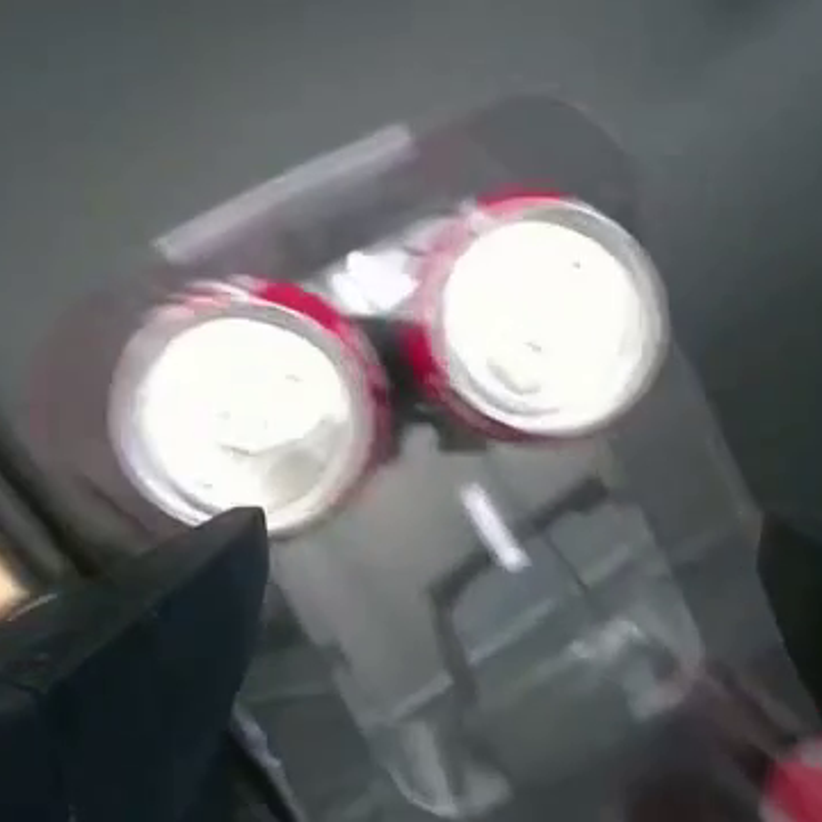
Input: Is my end effector aligned on the can near (250, 387) inside 3 cm? (Y/N)
Output: N
Input: how far do I still have to push forward to be even with the can near (250, 387)
Use a full sentence.
Output: The forward distance from the fingertips along the gripper's pointing direction to the can near (250, 387) is 9.3 cm.
